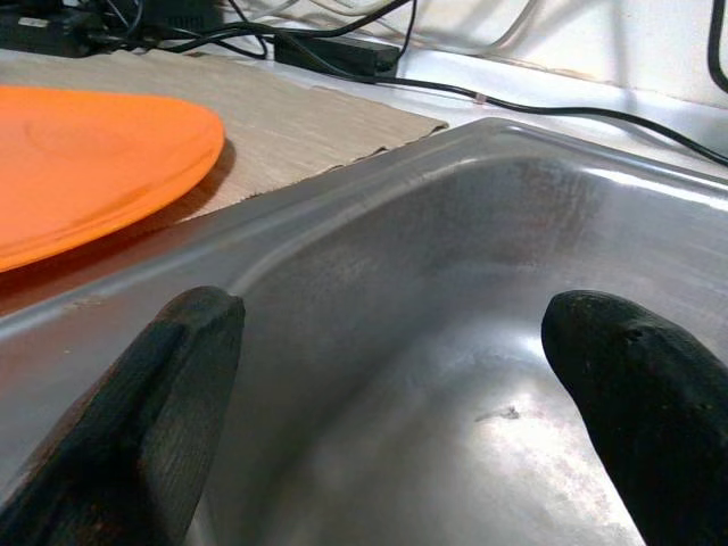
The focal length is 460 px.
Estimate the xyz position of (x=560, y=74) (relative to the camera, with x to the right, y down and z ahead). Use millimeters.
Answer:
(184, -174, 414)

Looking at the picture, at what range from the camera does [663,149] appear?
14.28 inches

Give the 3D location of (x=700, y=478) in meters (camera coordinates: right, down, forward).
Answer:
(0.046, 0.029, 0.060)

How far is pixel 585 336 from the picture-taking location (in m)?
0.085

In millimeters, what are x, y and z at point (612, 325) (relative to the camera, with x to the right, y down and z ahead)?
(44, 11, 78)

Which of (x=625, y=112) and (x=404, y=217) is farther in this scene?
(x=625, y=112)

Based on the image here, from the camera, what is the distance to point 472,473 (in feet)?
0.994

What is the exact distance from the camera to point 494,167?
30.7 centimetres

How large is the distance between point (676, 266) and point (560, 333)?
285 mm

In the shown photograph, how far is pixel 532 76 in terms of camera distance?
16.61 inches

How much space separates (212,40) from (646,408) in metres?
0.539

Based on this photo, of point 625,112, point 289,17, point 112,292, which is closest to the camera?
point 112,292

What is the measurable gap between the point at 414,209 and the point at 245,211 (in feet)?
0.336

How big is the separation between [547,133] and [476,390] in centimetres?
20.9

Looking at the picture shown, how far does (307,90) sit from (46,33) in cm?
25.0

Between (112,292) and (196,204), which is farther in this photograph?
(196,204)

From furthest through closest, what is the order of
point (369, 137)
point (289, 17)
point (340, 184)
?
point (289, 17), point (369, 137), point (340, 184)

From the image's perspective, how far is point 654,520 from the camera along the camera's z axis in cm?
7.0

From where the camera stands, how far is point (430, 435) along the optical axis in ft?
1.045

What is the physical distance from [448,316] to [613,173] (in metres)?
0.154

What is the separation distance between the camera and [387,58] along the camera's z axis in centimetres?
46.4

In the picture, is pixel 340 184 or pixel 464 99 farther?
pixel 464 99

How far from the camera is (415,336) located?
32.1cm
